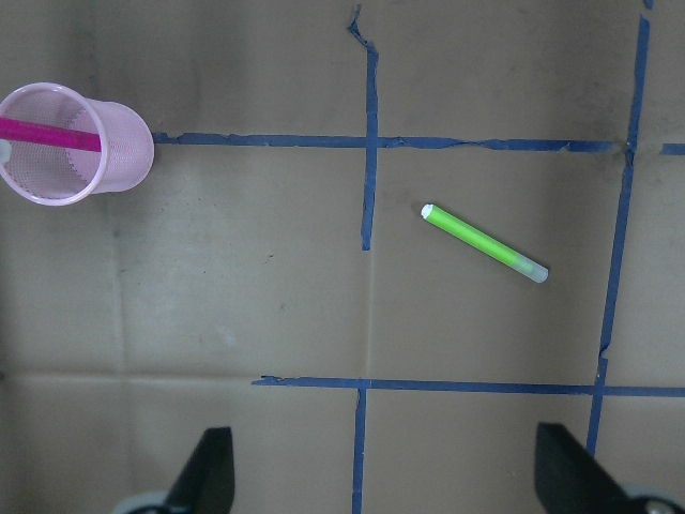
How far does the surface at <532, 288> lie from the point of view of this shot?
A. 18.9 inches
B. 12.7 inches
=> A
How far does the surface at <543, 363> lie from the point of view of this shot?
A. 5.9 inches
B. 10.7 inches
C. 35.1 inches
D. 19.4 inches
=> D
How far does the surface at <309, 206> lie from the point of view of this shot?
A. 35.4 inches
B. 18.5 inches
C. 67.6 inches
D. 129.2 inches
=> B
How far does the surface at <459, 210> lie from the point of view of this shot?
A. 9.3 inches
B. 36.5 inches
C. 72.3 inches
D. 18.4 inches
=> D
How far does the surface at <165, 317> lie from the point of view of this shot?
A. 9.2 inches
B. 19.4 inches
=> B
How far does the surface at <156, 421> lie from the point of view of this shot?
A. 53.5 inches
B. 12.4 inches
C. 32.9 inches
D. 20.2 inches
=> D
